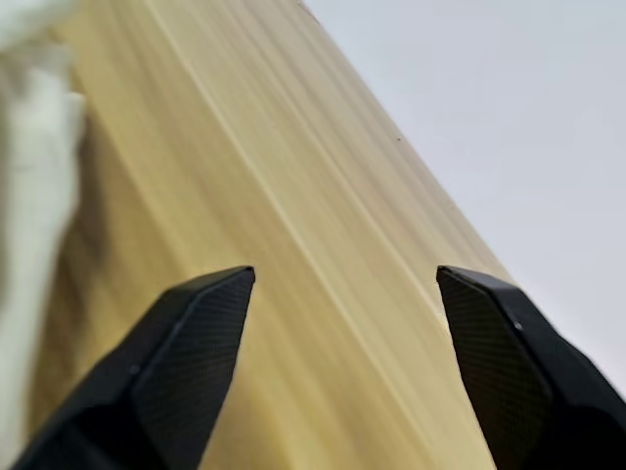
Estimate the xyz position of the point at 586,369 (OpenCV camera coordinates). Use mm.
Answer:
(49, 21, 54)

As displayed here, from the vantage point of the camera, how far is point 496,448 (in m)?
0.065

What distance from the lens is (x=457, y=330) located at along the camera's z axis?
0.280ft

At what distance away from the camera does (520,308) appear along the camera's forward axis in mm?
63

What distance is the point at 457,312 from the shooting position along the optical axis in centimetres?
8.4

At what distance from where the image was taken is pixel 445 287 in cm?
9.2

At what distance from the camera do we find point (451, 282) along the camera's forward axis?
0.087 m

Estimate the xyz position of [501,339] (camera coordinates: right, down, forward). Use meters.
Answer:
(0.038, 0.018, 0.062)

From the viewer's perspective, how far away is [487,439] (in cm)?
6.8

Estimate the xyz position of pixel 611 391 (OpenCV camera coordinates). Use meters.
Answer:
(0.053, 0.025, 0.052)

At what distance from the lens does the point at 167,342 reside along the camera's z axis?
0.056m

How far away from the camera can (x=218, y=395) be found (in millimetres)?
77
